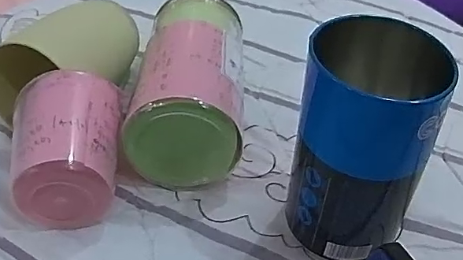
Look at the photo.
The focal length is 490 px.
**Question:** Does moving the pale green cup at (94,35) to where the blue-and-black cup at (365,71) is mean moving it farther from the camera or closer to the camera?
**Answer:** Closer

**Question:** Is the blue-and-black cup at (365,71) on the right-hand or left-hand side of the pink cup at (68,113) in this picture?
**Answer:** Right

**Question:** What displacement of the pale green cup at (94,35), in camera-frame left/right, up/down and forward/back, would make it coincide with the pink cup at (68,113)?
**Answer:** Left by 5mm, down by 51mm, back by 65mm

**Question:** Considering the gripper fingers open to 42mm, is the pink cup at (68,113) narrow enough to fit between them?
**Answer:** No

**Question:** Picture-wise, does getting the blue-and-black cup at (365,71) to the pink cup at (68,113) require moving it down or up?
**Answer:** Down

